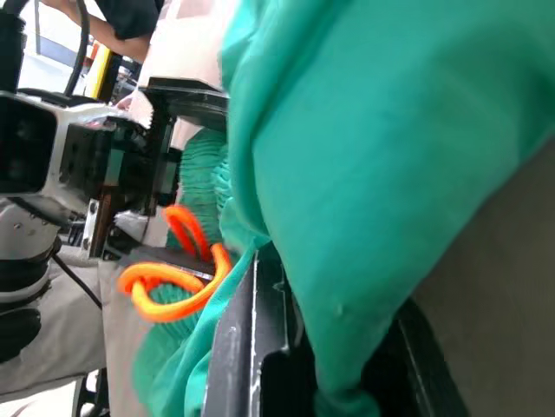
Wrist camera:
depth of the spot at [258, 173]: 6.9 cm
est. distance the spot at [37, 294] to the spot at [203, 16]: 32.9 cm
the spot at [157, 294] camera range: 15.3 cm
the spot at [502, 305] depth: 7.6 cm
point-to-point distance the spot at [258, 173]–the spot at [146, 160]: 13.8 cm
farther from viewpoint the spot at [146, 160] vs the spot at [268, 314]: the spot at [146, 160]
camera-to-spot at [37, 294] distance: 35.2 cm
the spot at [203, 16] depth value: 32.3 cm
